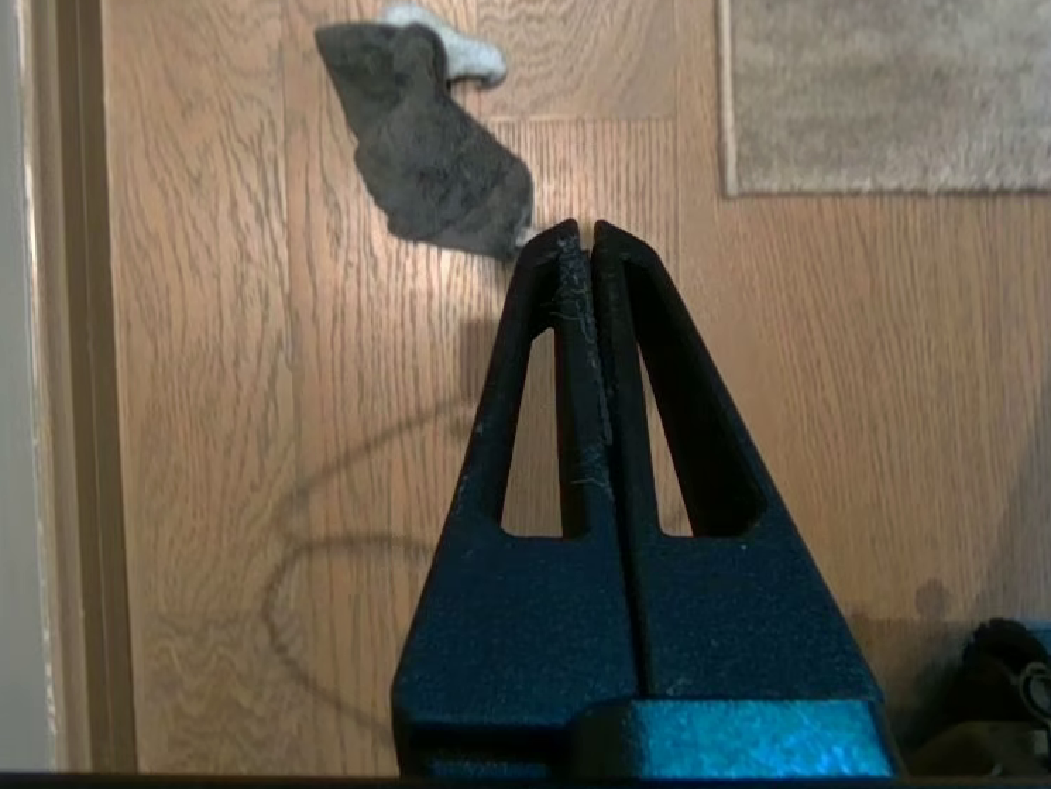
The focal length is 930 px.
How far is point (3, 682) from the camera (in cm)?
50.4
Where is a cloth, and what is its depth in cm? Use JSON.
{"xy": [428, 143], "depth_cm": 52.5}
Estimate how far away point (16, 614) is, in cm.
51.7
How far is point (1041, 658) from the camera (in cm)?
52.4
